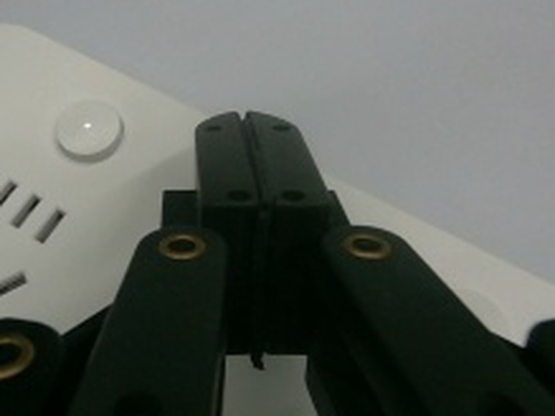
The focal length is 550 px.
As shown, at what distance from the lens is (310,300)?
0.084 m

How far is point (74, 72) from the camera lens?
0.121 metres

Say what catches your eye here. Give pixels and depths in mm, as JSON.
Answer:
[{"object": "round button", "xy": [89, 130], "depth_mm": 112}]

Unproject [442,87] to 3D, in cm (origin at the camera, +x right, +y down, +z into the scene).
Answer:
(4.8, -3.5, 16.7)

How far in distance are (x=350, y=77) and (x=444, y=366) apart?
4.76 inches

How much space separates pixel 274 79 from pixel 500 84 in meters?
0.066

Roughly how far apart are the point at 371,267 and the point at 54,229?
6.4cm

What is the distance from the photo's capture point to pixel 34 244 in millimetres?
103

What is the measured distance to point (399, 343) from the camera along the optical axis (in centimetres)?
6.2

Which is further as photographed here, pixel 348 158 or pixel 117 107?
pixel 348 158

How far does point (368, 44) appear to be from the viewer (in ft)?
0.565

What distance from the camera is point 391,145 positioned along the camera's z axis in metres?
0.158

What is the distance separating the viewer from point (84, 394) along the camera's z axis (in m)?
0.051

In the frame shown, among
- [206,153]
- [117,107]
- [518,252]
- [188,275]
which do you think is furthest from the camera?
[518,252]

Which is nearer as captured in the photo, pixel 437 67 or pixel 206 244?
pixel 206 244

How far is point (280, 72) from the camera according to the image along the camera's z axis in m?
0.166

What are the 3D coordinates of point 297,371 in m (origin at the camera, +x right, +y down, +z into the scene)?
(0.003, 0.026, 0.089)

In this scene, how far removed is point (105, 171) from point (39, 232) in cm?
1.8
